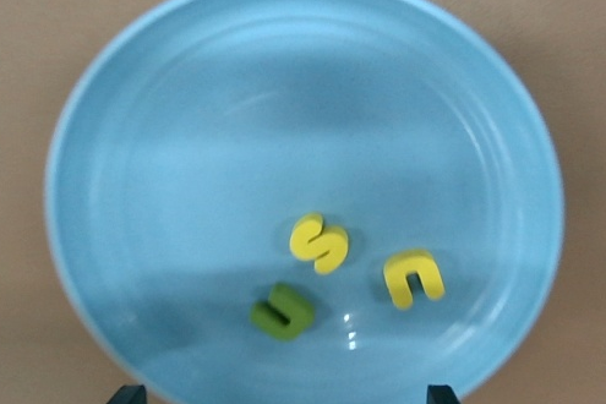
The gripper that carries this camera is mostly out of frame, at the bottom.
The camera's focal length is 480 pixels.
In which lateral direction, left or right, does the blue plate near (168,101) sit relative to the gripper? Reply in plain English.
Left, I think.
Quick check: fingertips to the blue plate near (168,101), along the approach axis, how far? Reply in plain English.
About 2.6 centimetres along the axis.
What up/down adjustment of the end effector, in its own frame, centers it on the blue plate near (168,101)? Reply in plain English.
A correction of 10.4 centimetres up.
